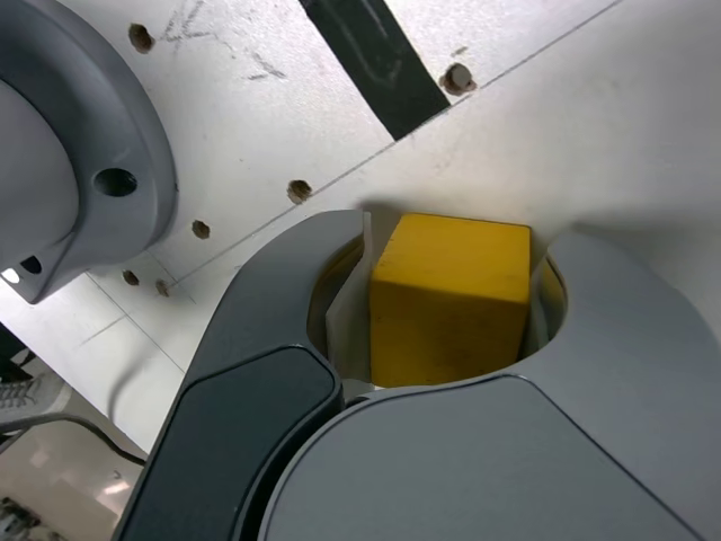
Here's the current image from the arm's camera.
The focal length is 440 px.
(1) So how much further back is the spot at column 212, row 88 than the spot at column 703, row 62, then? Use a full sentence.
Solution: The depth offset of the spot at column 212, row 88 relative to the spot at column 703, row 62 is 4.2 cm.
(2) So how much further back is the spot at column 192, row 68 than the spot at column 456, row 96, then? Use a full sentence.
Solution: The depth offset of the spot at column 192, row 68 relative to the spot at column 456, row 96 is 2.1 cm.
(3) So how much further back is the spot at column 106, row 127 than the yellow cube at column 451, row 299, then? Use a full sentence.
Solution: The depth offset of the spot at column 106, row 127 relative to the yellow cube at column 451, row 299 is 4.5 cm.
